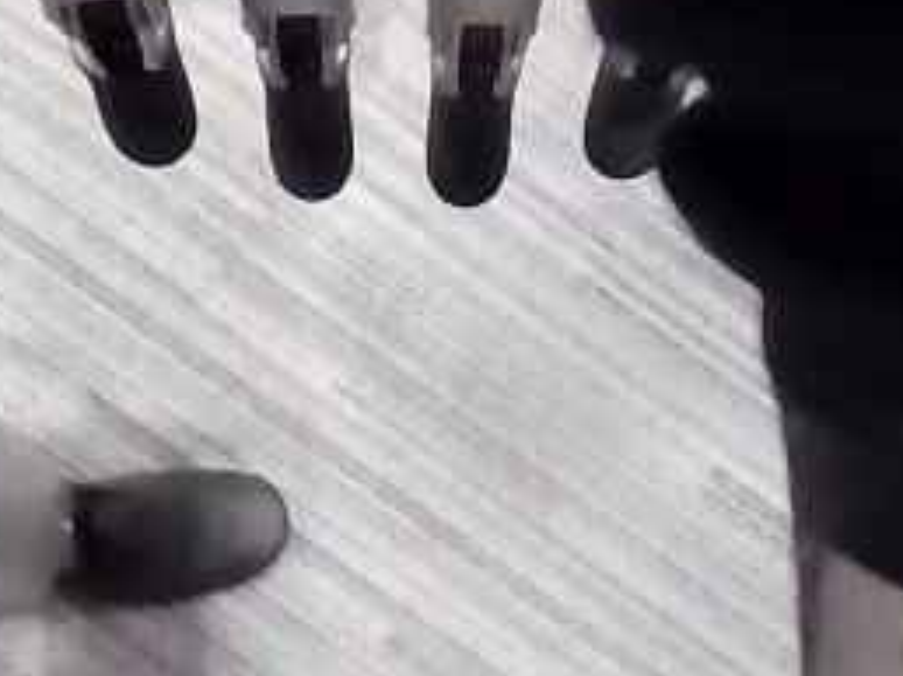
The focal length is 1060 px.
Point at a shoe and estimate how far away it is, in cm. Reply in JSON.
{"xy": [173, 537], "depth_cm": 53.4}
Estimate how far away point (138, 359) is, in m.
0.596
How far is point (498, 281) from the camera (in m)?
0.657
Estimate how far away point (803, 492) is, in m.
0.085
